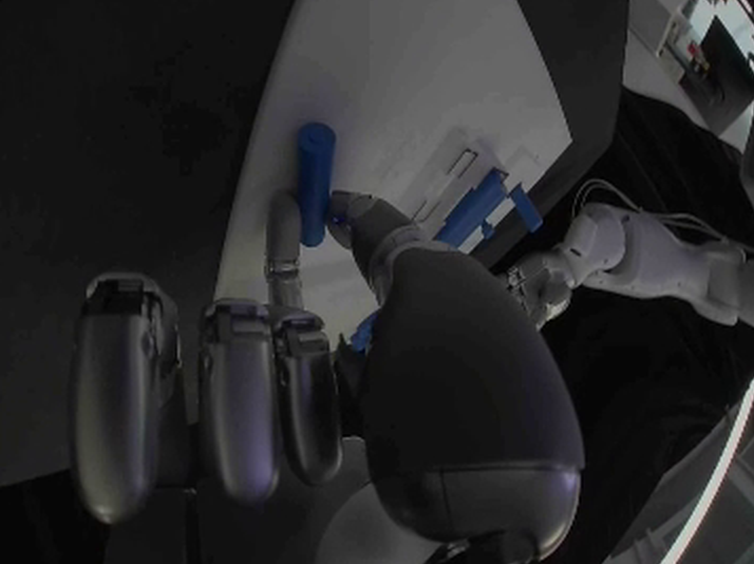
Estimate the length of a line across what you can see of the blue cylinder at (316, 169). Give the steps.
Physical span ≈ 5.1 cm
Edges: (316, 123), (316, 246)
Span in pixels = 246 − 123 = 123 px
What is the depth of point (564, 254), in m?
0.369
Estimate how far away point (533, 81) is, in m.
0.150
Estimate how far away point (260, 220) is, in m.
0.130
